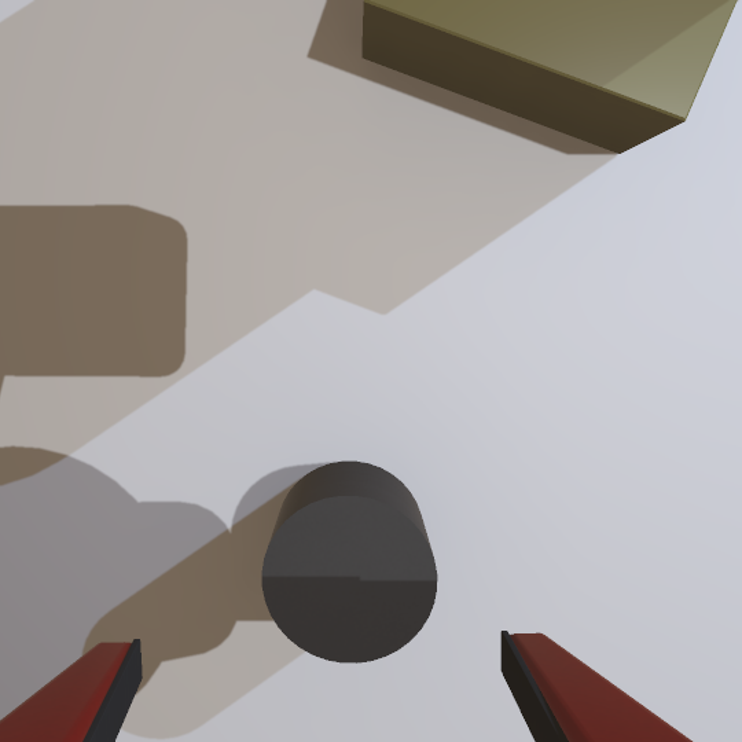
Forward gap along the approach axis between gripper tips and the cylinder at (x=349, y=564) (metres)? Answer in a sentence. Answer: In the pointing direction, the distance still to close between the jaws and the cylinder at (x=349, y=564) is 0.022 m.
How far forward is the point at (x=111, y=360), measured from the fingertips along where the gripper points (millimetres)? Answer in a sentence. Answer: To be level with the point at (x=111, y=360), the gripper must still advance 53 mm.
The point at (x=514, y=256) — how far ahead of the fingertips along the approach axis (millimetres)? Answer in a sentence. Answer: Along the gripper's pointing direction, the point at (x=514, y=256) lies ahead of the fingertips by 48 mm.
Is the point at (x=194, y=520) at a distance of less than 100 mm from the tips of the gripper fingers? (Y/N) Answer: Y.
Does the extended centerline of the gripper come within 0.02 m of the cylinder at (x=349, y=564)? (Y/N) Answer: Y.
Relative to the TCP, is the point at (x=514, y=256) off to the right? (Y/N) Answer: Y.
